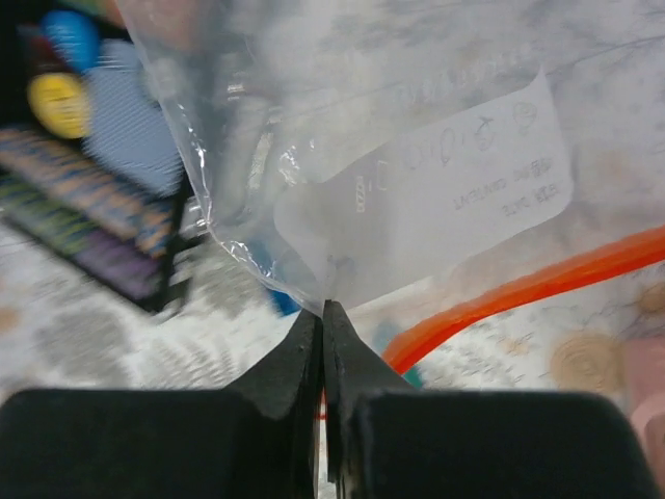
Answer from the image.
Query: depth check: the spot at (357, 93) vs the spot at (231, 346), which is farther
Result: The spot at (231, 346).
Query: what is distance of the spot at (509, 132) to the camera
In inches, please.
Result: Approximately 10.1 inches.
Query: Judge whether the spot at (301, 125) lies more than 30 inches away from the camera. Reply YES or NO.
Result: NO.
